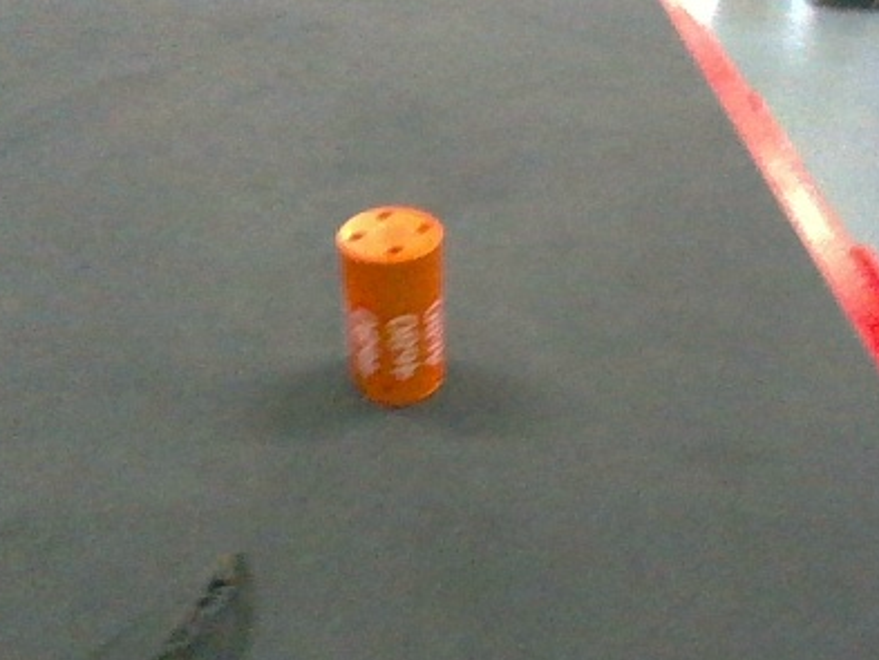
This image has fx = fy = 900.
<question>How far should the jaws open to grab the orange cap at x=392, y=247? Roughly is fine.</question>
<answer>4 cm</answer>
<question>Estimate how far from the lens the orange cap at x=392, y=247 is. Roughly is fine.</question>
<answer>37 cm</answer>
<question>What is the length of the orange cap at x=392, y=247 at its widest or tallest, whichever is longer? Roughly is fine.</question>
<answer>9 cm</answer>
